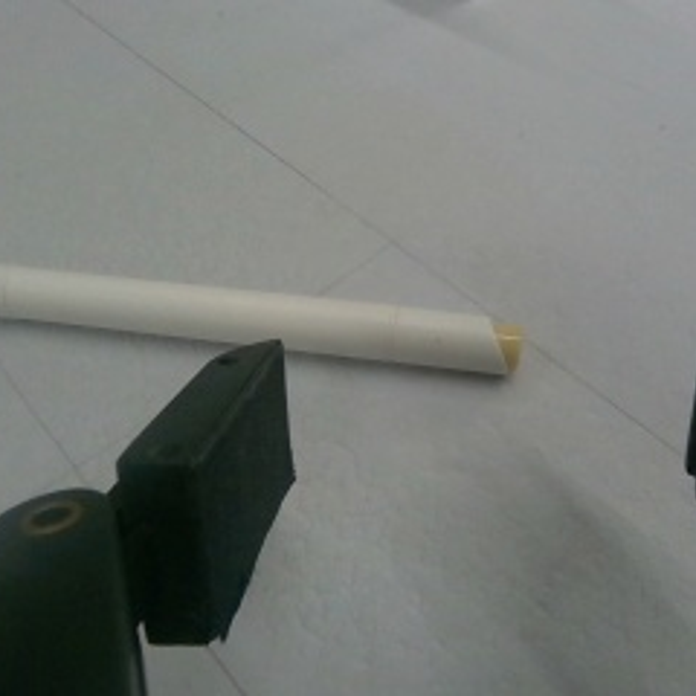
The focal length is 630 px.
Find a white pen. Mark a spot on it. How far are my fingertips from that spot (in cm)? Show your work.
Where the fingertips would meet: pixel (483, 384), depth ≈ 11.2 cm
White pen: pixel (204, 314), depth ≈ 14.6 cm
Ahead = object depth - fingertip depth = 14.6 - 11.2 = 3.4 cm
Right of the fingertips ≈ -6.2 cm
Down from the fingertips ≈ -1.4 cm
Straight-line distance = √(ahead² + right² + down²) = √(3.4² + (-6.2)² + (-1.4)²) = 7.2 cm
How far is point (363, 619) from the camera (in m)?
0.118
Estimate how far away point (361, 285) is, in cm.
16.4
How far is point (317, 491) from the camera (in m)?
0.132
